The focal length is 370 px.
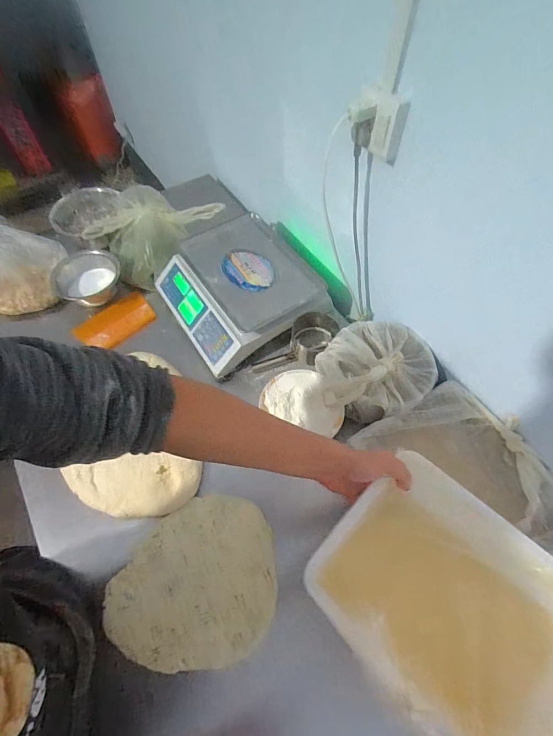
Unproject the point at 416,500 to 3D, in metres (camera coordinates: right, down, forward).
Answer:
(0.189, 0.180, 0.503)

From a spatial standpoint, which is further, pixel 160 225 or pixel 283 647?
pixel 160 225

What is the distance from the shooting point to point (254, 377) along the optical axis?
0.86m

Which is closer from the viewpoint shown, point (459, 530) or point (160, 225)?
point (459, 530)

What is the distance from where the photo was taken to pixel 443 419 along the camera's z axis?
2.279ft

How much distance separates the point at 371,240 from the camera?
823 millimetres

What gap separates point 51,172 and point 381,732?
2622 millimetres

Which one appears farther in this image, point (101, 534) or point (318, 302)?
point (318, 302)

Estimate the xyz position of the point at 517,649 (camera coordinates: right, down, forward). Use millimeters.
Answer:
(274, 320, 421)

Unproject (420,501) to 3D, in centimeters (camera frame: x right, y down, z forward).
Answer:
(19.5, 18.1, 50.2)

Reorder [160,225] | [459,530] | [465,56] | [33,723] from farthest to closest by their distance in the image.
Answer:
[160,225], [465,56], [459,530], [33,723]

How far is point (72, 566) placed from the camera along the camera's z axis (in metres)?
0.67

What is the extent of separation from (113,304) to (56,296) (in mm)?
150

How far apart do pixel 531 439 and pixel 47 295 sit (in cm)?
113.5

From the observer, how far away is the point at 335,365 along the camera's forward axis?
74.0cm

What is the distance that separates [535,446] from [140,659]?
29.12 inches

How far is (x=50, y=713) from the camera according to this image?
39.8 cm

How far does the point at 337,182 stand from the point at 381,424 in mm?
465

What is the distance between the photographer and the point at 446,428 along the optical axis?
69.1 cm

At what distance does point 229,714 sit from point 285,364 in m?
0.71

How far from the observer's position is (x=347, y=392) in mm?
680

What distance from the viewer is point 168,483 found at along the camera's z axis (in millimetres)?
700

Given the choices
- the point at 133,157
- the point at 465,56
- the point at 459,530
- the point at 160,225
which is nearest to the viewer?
the point at 459,530
